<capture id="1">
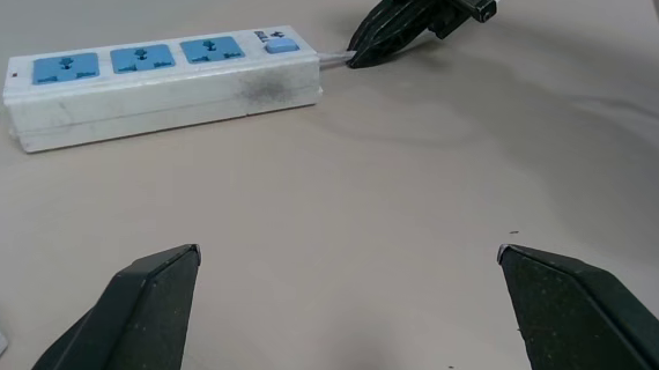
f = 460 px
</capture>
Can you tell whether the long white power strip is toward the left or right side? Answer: Left
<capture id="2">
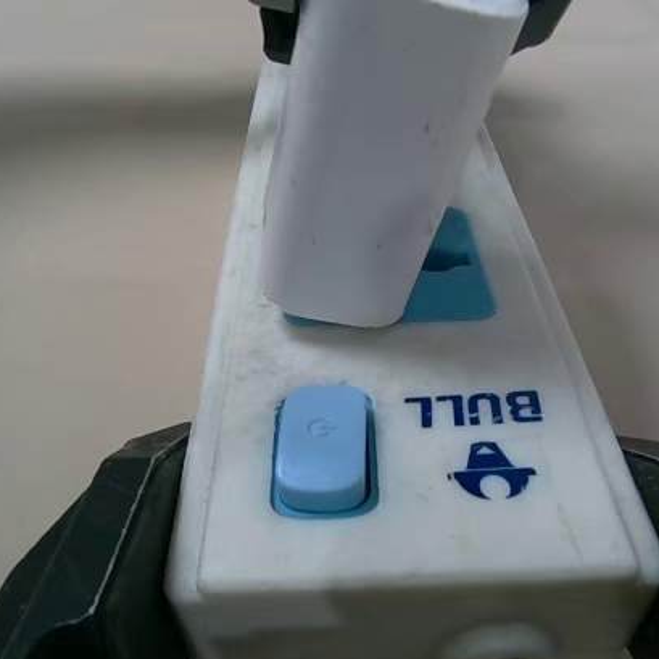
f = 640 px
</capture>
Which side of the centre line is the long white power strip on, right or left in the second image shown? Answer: Right
